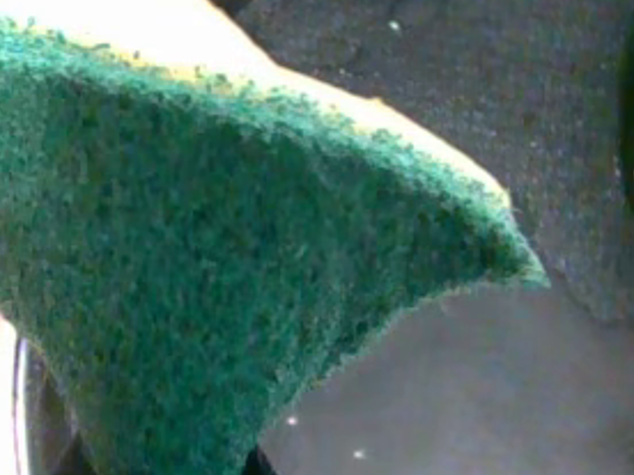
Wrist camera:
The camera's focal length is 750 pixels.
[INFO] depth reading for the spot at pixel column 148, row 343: 63 mm
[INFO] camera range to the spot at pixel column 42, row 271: 62 mm
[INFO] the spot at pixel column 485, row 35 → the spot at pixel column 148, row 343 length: 225 mm
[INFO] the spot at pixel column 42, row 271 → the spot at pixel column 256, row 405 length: 23 mm
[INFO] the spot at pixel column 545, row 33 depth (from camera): 268 mm
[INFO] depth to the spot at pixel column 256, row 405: 69 mm
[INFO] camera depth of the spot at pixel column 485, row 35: 262 mm
